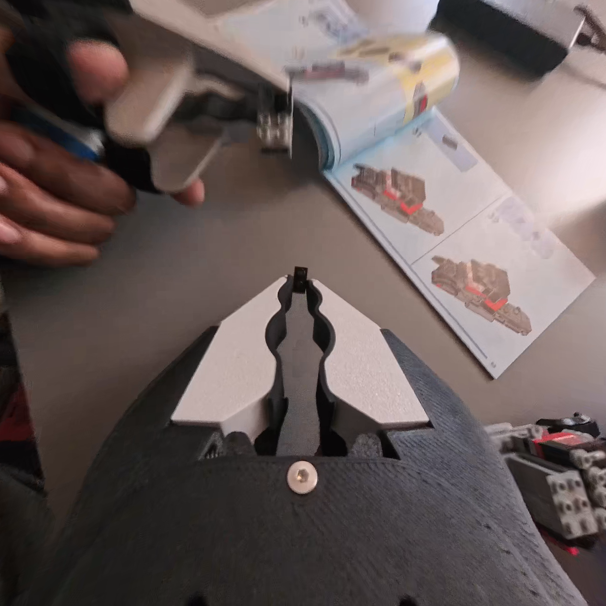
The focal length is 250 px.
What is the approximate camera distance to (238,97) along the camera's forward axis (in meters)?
0.135

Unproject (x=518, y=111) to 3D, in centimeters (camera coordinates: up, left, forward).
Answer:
(17.7, -19.9, 23.5)

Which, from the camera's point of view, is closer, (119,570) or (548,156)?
(119,570)

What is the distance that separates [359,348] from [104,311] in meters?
0.163

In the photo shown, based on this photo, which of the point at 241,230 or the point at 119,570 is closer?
the point at 119,570

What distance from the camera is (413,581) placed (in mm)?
39

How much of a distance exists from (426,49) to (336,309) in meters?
0.221

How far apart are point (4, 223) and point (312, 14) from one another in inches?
11.81

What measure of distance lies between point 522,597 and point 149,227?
0.719 feet

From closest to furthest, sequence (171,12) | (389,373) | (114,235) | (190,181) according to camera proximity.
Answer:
(389,373)
(171,12)
(190,181)
(114,235)

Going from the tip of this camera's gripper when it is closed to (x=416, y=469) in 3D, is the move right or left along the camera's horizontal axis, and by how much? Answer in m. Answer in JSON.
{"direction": "right", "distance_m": 0.025}

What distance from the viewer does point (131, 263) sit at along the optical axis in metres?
0.170

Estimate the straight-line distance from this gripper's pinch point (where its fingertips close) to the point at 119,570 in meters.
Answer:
0.130

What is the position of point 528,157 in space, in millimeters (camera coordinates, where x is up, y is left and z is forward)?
(128, -198, 224)

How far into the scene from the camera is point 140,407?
0.067 meters

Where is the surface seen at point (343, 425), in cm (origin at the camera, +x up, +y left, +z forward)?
(-3.4, -1.1, 7.1)

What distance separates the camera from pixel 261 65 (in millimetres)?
108

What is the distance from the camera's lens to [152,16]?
0.319 ft

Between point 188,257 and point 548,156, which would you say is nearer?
point 188,257

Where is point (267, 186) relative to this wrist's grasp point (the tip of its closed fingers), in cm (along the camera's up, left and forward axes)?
(7.4, 2.5, 4.0)

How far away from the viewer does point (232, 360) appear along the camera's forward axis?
81 mm

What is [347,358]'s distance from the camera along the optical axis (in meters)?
0.083

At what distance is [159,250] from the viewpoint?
174mm

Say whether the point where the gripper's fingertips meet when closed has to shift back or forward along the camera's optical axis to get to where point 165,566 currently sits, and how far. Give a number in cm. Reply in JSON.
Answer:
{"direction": "back", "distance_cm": 11.3}

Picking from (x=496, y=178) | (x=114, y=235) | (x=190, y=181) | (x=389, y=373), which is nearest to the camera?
(x=389, y=373)

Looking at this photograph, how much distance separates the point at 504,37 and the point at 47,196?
39.4 centimetres

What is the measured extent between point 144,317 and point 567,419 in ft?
0.881
